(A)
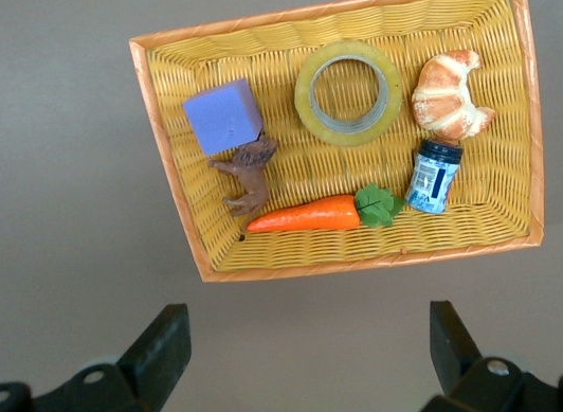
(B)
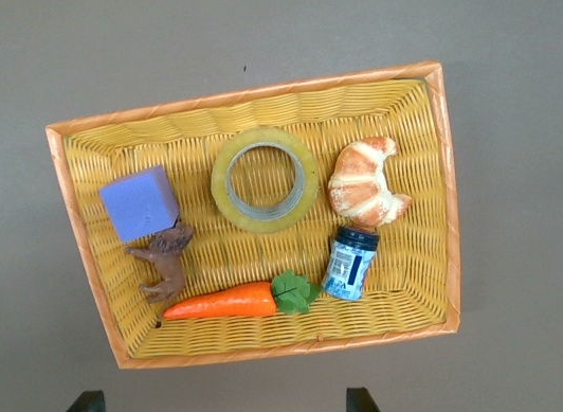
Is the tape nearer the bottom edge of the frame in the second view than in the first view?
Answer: yes
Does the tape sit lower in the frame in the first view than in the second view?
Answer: no
